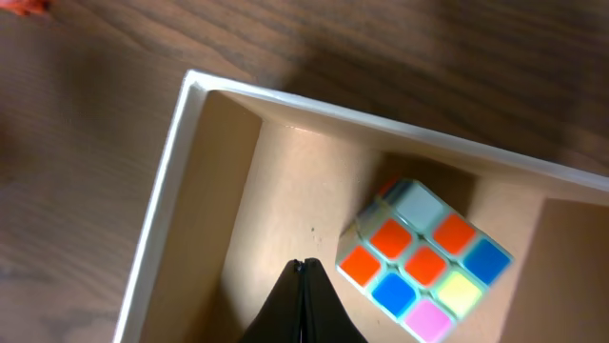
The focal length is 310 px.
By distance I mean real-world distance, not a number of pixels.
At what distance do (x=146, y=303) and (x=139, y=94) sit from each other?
0.512 ft

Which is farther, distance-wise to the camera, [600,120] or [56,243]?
[56,243]

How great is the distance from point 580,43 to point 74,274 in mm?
370

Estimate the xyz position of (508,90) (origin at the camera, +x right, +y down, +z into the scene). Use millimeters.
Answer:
(128, -49, 189)

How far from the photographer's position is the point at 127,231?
220 mm

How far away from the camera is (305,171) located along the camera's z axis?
7.97 inches

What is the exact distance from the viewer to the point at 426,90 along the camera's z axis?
0.637 feet

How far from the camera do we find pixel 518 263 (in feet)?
0.616

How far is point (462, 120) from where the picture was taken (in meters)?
0.192

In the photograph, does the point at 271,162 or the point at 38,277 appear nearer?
the point at 271,162

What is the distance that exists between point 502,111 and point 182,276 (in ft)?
0.669

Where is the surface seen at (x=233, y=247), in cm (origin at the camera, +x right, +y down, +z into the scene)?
(-4.6, 5.2, 21.0)

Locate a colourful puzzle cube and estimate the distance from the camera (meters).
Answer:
(429,257), 0.135 meters

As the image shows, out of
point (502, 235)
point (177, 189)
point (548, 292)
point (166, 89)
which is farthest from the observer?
point (166, 89)

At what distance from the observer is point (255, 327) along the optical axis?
0.061 metres

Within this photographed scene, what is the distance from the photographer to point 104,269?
0.222 meters

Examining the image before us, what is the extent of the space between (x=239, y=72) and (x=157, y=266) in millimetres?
139

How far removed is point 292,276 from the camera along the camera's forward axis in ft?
0.267
